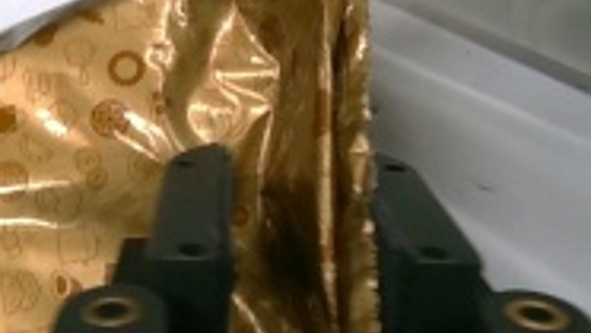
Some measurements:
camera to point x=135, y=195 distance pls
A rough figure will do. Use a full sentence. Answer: The camera depth at point x=135, y=195 is 9 cm.
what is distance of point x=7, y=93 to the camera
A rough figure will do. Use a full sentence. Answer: The image puts point x=7, y=93 at a depth of 11 cm.
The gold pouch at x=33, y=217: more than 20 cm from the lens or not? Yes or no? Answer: no
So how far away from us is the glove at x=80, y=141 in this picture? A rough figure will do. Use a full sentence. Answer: This photo doesn't show any glove.
